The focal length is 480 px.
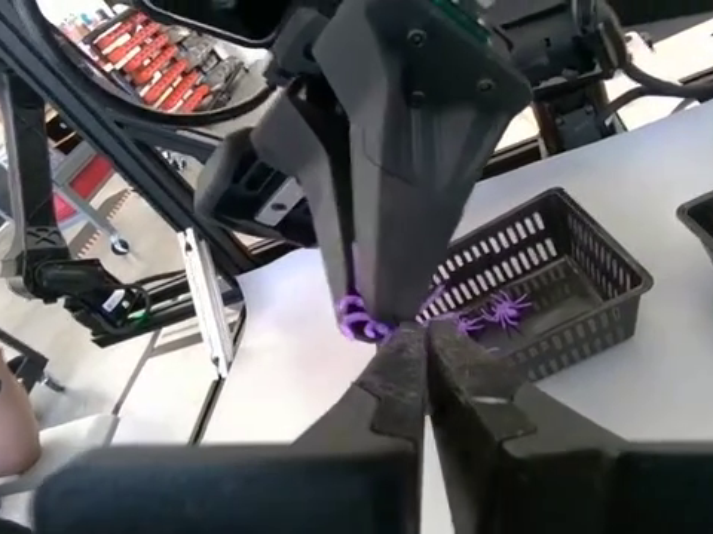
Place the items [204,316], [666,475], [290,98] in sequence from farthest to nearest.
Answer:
[204,316], [290,98], [666,475]

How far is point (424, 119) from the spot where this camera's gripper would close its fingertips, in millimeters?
56

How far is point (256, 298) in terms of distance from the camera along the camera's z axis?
1.781ft

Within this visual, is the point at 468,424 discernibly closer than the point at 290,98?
Yes

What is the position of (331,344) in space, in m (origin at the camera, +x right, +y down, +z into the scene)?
(-0.021, 0.068, 0.423)

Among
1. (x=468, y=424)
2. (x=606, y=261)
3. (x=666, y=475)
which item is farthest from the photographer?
(x=606, y=261)

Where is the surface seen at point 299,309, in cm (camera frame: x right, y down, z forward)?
(-5.7, 4.2, 48.5)

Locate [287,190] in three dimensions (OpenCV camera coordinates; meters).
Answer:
(-0.028, -0.032, 0.199)

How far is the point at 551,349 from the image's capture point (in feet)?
0.88

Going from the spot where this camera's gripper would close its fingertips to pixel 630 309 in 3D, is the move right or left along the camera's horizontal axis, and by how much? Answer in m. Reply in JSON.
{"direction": "right", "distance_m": 0.135}

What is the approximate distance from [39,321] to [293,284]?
128.76 inches

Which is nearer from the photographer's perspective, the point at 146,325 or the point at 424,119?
the point at 424,119

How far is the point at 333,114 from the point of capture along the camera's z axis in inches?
6.18

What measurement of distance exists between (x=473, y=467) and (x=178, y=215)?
46.2 centimetres

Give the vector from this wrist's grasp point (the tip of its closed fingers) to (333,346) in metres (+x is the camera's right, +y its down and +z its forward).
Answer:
(-0.034, 0.052, 0.311)

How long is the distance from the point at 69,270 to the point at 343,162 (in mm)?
555

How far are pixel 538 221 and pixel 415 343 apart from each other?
283mm

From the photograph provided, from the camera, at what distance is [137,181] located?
46.3cm

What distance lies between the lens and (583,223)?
0.970ft

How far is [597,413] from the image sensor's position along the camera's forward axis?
10.30 inches

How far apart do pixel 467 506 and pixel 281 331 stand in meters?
0.41

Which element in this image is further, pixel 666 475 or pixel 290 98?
pixel 290 98

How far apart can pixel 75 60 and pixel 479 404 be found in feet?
1.56

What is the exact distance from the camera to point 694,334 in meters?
0.26

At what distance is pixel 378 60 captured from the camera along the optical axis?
12.2 cm

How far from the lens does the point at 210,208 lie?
7.94 inches

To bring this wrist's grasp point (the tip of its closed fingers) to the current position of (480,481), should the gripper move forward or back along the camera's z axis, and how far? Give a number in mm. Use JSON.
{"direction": "back", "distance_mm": 40}
